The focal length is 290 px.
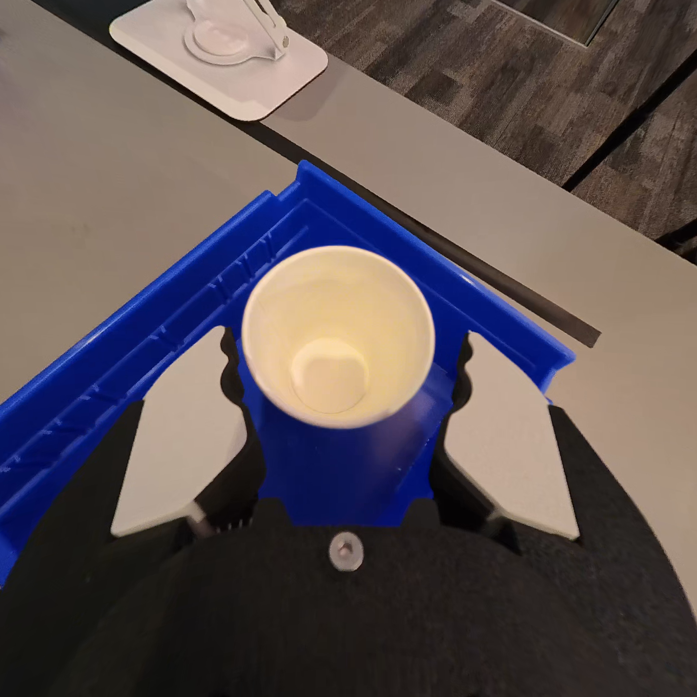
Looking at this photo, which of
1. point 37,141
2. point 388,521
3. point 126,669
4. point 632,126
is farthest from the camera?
point 632,126

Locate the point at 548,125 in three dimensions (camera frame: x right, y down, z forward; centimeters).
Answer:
(101.6, -113.2, 148.4)

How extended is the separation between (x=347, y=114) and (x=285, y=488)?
0.414 metres

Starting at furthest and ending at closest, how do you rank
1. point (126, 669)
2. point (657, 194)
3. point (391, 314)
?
1. point (657, 194)
2. point (391, 314)
3. point (126, 669)

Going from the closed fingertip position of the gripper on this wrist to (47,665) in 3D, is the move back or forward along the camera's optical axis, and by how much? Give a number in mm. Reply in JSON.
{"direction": "back", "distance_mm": 103}

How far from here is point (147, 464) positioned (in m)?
0.065

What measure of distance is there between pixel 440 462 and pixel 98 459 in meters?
0.079

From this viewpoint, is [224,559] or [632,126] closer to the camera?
[224,559]

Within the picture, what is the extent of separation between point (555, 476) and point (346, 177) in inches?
13.58

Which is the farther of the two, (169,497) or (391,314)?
(391,314)

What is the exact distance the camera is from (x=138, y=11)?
0.360m

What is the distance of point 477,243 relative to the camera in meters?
0.319

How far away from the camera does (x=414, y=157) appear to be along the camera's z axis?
346 millimetres

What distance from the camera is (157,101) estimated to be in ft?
1.076

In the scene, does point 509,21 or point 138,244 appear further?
point 509,21

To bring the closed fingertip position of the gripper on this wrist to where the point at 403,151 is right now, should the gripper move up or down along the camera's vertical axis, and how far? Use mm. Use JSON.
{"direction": "up", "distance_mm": 224}

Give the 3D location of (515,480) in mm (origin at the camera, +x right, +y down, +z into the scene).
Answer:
(37, 29, 64)

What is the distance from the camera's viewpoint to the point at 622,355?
0.296m

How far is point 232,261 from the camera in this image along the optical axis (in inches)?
7.58

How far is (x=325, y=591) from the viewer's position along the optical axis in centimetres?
4.4

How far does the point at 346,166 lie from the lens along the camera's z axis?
33.1 centimetres

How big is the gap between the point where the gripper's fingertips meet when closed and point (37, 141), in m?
0.402

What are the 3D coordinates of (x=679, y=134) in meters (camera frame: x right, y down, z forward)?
(1.773, -1.150, 1.569)

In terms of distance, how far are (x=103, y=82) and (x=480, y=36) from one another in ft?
7.300

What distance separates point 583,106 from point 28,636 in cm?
240.3

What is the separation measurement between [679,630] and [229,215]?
35.2 centimetres

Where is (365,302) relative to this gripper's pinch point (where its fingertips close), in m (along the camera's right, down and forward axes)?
(0.010, -0.016, 0.020)
